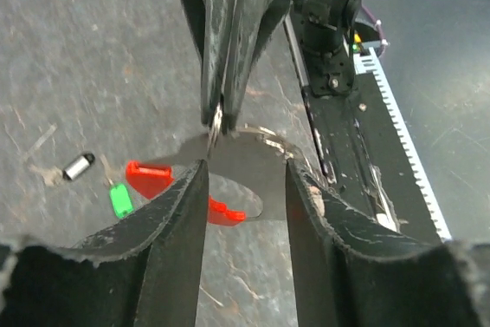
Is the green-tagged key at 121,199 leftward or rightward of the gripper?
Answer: Left, judging by the image.
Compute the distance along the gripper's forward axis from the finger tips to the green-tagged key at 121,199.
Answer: About 14.8 cm.
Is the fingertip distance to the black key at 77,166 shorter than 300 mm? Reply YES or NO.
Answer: NO
